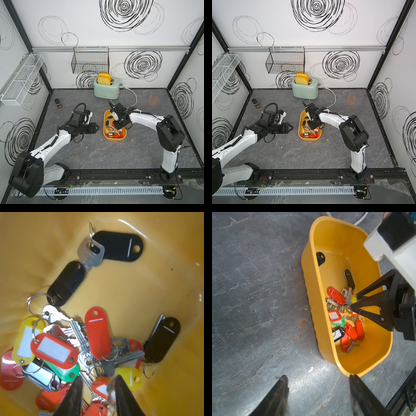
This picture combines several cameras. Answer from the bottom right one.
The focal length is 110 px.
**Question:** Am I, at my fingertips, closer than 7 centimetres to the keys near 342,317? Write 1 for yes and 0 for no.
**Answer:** 0

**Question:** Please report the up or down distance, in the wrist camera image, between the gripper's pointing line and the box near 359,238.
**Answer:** up: 11.4 centimetres

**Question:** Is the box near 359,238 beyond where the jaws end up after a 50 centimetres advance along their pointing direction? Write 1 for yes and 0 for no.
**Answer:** 0

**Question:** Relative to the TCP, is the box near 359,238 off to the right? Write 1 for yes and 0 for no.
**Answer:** 1

